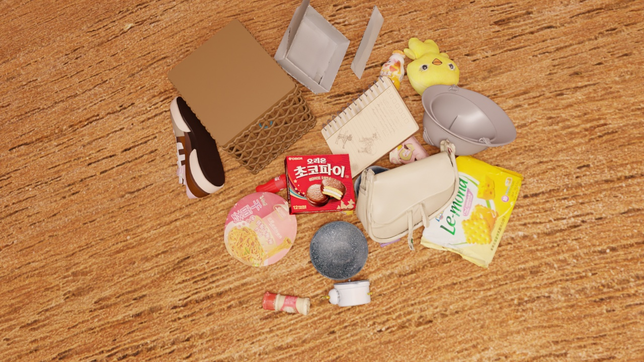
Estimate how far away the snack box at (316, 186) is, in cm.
109.1
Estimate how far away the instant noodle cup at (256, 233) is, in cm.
112.1
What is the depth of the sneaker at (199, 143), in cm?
121.7
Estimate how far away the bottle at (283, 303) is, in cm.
108.1
